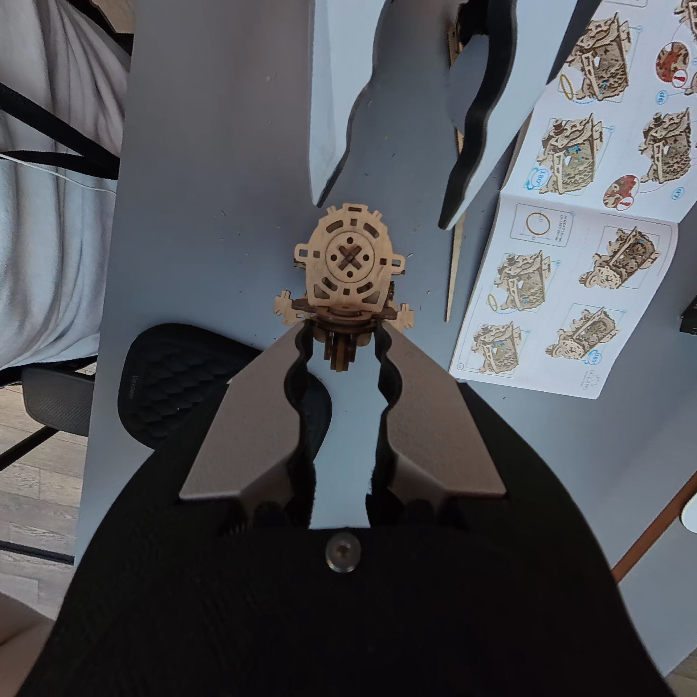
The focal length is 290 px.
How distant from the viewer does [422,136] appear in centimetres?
21.1

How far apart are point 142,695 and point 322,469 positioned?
27.2cm

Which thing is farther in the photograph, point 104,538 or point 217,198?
point 217,198

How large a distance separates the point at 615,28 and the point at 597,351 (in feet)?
0.730

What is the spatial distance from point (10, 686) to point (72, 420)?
1.103ft

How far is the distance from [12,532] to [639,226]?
7.148 ft

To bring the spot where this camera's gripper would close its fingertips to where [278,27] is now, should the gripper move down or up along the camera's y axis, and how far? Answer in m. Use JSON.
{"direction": "up", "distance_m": 0.199}

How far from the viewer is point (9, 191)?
0.199m

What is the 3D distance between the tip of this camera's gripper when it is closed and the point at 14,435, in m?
1.660

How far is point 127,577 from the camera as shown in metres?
0.051

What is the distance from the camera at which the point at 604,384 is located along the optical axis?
0.266 meters

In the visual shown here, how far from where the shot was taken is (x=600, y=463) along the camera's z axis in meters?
0.291

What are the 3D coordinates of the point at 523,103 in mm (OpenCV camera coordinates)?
(72, -101, 120)

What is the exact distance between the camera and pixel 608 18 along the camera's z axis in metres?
0.183

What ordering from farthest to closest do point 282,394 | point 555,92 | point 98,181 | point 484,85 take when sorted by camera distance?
1. point 98,181
2. point 555,92
3. point 484,85
4. point 282,394

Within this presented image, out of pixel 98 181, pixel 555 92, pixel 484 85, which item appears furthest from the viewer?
pixel 98 181

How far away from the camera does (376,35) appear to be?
0.325ft

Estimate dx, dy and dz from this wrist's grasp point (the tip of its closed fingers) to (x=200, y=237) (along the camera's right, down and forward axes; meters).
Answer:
(-0.116, -0.075, 0.079)

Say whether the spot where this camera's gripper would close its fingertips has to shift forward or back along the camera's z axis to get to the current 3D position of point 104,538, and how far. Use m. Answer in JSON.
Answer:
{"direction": "back", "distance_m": 0.097}

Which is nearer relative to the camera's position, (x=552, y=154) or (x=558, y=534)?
(x=558, y=534)

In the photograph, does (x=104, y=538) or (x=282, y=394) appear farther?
(x=282, y=394)

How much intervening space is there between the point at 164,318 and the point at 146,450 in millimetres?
139

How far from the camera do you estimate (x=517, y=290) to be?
23.8 cm

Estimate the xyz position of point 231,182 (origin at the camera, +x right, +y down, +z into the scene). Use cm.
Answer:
(-8.9, -12.6, 22.1)

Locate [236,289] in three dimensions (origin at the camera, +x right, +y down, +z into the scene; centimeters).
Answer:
(-9.3, -4.9, 24.4)

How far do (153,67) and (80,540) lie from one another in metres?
0.455

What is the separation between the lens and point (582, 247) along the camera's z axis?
0.224m
